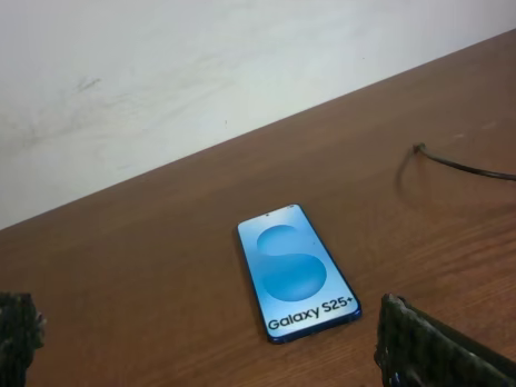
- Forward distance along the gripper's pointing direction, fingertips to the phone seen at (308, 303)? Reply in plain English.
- Roughly 14.9 cm ahead of the tips.
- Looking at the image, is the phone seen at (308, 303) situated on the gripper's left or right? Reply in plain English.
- right
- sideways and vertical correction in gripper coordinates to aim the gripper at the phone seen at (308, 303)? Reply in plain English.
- It's 7.6 cm right and 13.9 cm down.
